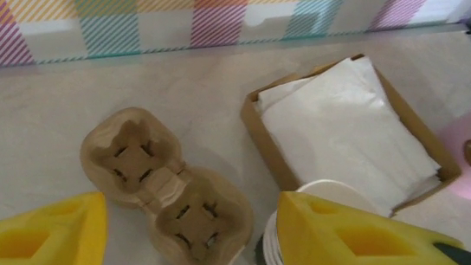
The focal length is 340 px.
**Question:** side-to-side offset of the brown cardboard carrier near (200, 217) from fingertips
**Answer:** Best guess: 0.5in to the right.

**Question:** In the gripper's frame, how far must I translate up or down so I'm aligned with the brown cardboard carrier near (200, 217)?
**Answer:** Move 10.0in down.

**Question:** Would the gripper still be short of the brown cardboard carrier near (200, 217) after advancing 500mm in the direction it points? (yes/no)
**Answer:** no

